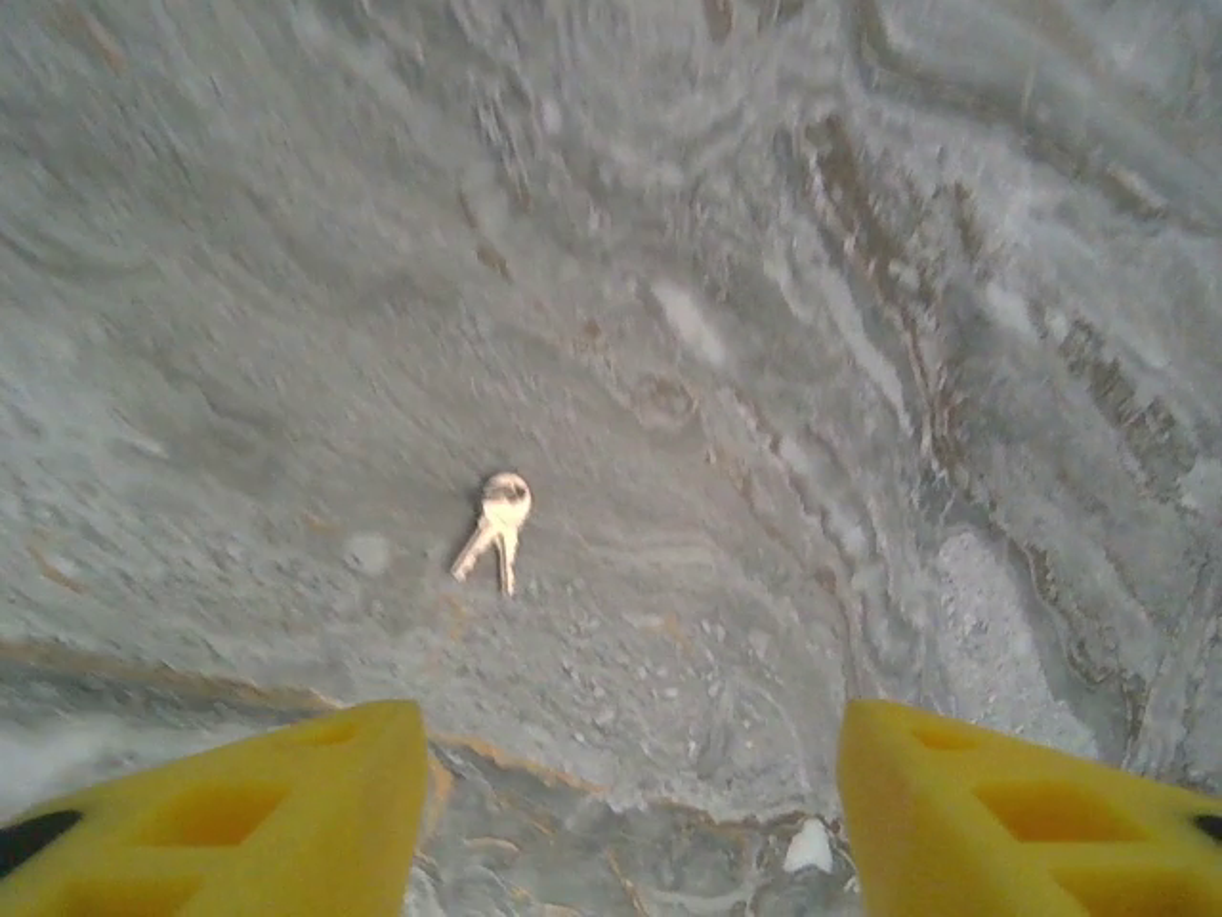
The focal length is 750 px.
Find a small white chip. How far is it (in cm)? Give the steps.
Location: (810, 847)
Edges: (808, 818), (808, 868)
Size in the image = 868 - 818 = 50 px
Actual size ≈ 1.7 cm
Distance from the camera = focal length · actual size / size in the image = 750 · 1.7 / 50 = 25.5 cm
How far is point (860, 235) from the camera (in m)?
0.261
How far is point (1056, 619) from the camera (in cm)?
31.7
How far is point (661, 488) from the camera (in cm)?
22.2
